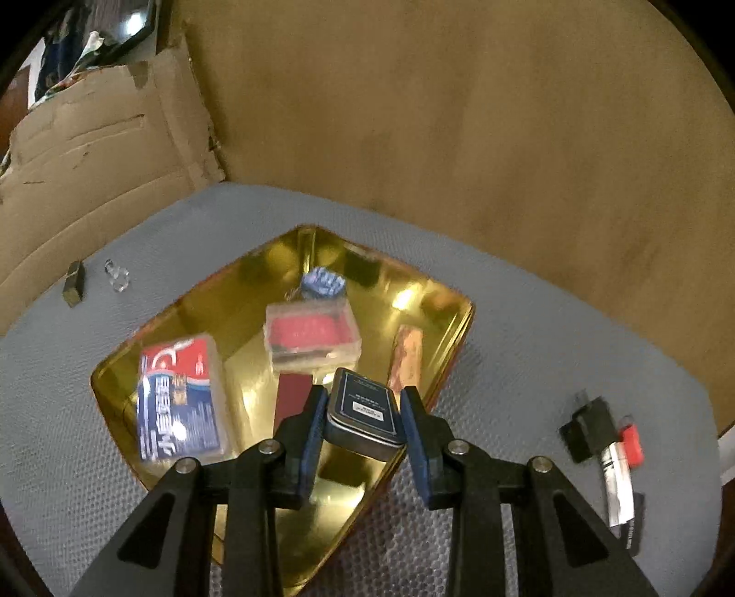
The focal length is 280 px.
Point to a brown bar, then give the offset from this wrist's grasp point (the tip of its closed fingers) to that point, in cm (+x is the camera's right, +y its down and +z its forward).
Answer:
(405, 358), offset (2.8, -0.6, 6.7)

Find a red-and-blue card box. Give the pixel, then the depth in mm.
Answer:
(181, 400), 130 mm

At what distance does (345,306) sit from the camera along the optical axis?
0.22m

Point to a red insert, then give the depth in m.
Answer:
(312,340), 0.197 m

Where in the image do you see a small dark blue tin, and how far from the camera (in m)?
(362, 416), 0.106 m

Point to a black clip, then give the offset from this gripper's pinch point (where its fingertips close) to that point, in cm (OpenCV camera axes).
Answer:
[585,427], offset (18.3, 5.7, 3.7)

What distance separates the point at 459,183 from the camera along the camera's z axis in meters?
0.30

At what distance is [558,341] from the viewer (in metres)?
0.26

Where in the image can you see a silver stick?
[618,487]

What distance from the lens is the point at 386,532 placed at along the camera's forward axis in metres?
0.13

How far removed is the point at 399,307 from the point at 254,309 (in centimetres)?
12.0

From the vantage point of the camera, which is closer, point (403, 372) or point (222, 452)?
point (222, 452)

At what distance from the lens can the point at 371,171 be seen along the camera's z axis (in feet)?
1.10

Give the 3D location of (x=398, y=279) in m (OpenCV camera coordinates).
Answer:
(0.027, -0.029, 0.223)

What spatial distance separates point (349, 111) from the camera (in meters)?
0.28

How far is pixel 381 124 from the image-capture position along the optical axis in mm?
285

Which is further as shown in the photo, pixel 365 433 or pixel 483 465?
pixel 365 433

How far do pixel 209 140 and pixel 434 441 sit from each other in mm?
540

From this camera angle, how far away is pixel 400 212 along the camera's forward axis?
363 millimetres

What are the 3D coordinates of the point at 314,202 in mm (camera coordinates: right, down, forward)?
(-72, -162, 377)

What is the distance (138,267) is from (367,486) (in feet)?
1.04

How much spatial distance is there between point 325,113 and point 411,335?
0.994ft

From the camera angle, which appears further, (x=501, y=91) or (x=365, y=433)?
(x=501, y=91)
